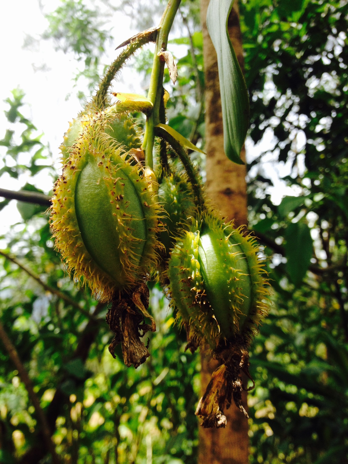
The longest side of the small spiky seed pod at pixel (219, 302) is approximately 3 in.
The bigger of the two, the curved bristly stalk at pixel (186, 165) or the spiky green seed pod at pixel (105, 213), is the spiky green seed pod.
Of the pair the spiky green seed pod at pixel (105, 213) and the curved bristly stalk at pixel (186, 165), the one farther out is the curved bristly stalk.
